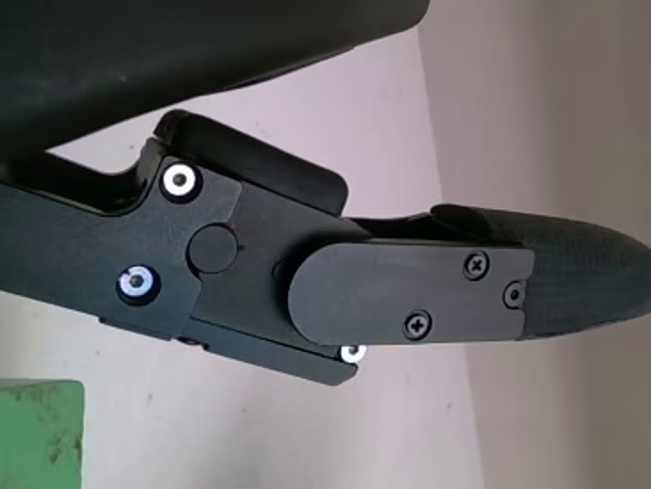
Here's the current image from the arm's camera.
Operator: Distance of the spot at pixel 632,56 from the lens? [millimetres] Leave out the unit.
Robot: 460
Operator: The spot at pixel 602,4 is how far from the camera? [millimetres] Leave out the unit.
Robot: 456
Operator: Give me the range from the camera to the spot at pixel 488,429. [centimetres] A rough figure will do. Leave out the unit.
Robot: 62
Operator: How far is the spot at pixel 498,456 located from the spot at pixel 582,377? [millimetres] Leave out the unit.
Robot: 111
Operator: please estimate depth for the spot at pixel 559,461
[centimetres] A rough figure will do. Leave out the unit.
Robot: 61
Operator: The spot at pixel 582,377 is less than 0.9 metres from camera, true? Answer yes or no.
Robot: Yes
